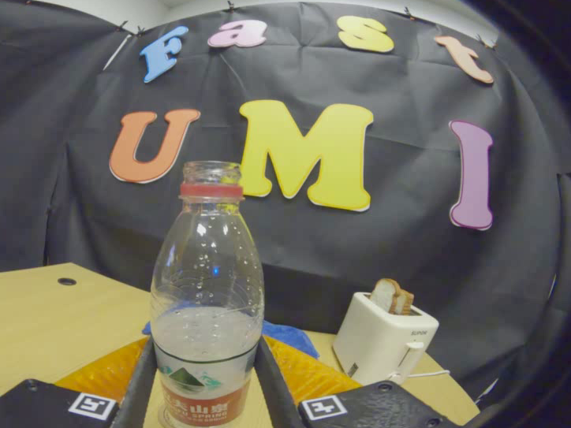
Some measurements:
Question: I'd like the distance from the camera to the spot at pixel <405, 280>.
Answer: 60.0 cm.

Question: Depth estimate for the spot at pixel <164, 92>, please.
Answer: 76.4 cm.

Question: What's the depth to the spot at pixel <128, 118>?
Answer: 74.6 cm.

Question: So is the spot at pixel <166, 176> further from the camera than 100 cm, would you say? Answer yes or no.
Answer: No.

